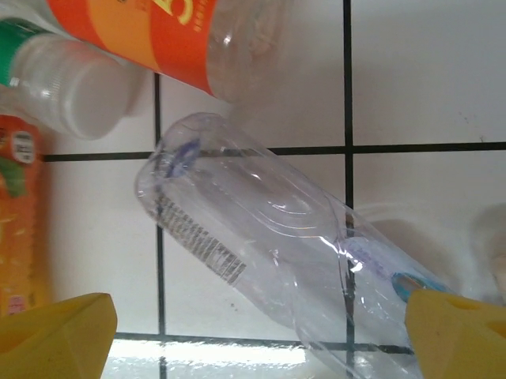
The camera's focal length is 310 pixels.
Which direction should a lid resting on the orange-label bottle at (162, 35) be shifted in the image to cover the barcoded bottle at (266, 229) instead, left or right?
Right.
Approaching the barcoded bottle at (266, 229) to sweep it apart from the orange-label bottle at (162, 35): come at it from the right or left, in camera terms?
Left.
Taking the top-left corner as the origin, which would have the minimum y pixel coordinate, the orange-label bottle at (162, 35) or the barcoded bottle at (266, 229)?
The orange-label bottle.
